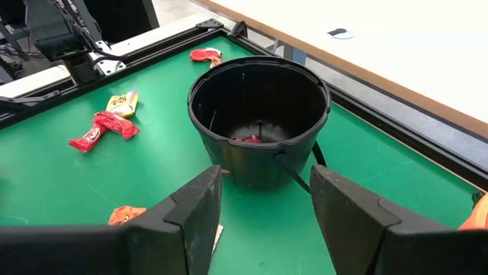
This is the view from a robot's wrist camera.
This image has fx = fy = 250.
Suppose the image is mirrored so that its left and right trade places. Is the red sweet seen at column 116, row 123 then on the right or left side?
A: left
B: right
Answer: B
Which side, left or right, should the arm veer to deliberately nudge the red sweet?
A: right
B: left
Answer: B
